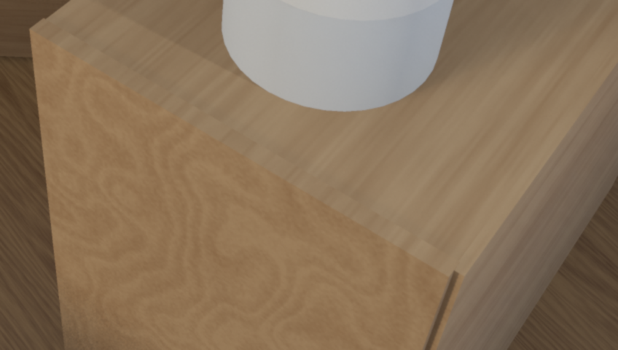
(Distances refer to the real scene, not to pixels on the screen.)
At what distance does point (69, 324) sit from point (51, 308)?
0.536 feet

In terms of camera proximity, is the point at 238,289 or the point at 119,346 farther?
the point at 119,346

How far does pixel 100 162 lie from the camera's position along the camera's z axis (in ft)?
1.309

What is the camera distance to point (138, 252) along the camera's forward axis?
425 millimetres

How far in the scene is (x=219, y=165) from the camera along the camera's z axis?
1.171 feet

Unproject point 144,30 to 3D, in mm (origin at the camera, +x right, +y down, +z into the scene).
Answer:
(-56, -49, 377)

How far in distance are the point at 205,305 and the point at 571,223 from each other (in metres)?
0.264

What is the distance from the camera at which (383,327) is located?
0.361 m

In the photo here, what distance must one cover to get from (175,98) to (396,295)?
95 mm

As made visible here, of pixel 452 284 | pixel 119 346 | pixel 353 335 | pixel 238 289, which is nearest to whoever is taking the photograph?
pixel 452 284

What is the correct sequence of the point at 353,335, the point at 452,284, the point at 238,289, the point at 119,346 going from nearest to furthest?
the point at 452,284 < the point at 353,335 < the point at 238,289 < the point at 119,346

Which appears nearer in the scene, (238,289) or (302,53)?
(302,53)

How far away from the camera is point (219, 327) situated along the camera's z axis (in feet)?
1.397

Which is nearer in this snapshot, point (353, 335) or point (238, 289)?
point (353, 335)

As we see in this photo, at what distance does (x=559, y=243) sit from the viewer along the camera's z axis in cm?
60.7

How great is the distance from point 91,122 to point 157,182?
3.1 centimetres

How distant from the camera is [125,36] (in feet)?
1.226

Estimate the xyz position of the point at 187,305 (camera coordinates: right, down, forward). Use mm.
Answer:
(-47, 50, 430)

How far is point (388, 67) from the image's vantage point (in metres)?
0.352

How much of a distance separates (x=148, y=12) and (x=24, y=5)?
39.7 centimetres

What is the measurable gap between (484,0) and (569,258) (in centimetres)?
36.2

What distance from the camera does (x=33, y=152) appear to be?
73.8 centimetres

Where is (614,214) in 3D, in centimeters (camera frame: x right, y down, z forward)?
(20.9, 2.7, 76.0)
